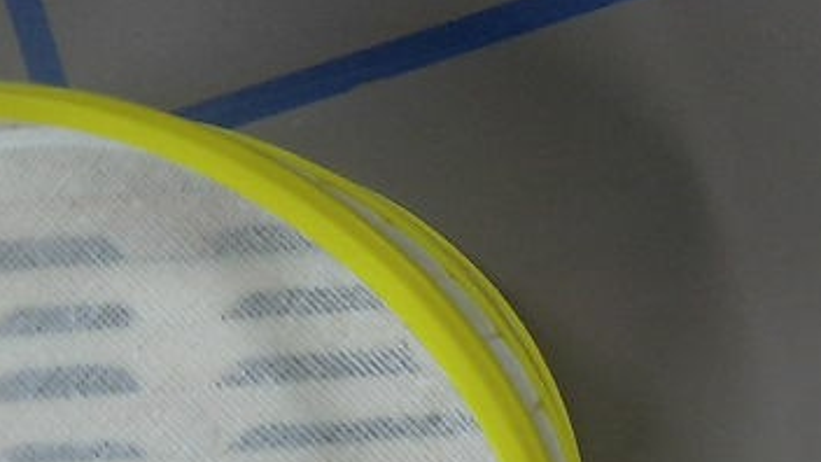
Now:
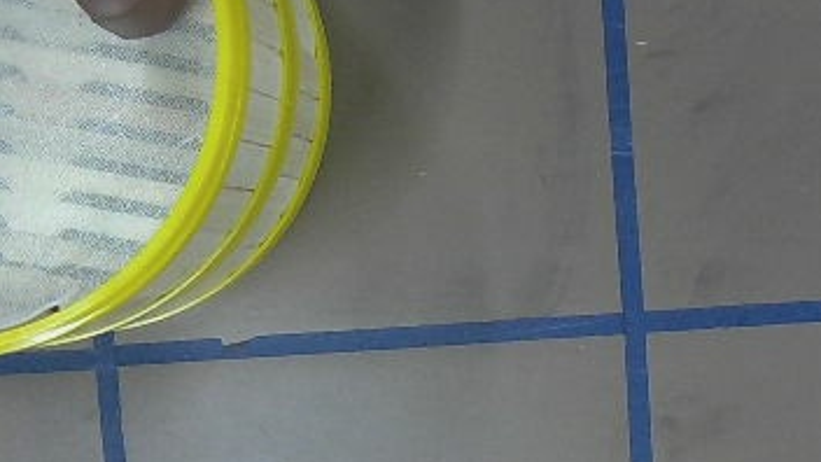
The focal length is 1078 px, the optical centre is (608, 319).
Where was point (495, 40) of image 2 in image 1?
[809, 314]
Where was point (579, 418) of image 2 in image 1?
out of view
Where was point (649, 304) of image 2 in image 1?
out of view
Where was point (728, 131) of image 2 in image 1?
out of view
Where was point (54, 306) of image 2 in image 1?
out of view
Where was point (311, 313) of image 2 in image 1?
out of view
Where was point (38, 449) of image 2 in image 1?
out of view
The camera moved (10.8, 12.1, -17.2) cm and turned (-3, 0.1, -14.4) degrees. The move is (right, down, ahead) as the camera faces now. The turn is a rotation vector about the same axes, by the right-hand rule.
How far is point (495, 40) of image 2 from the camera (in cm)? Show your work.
In image 1: (809, 314)
Lens distortion: small
With the camera's turn undone = (809, 314) rotated by (3, -0.1, 14.4) degrees = (809, 308)
Shift in x = 809 - 495 = 314 px
Pixels from centre = 809 - 608 = 201 px
Depth = (focal length * move right - pixels from centre * move ahead) / shift = (1078 * 10.8 - 201 * (-17.2)) / 314 = (11642.4 - (-3457.2)) / 314 = 15099.6 / 314 = 48.1 cm
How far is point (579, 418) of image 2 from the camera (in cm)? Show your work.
In image 1: out of view, so can't triangulate
Depth ~ 49.5 cm
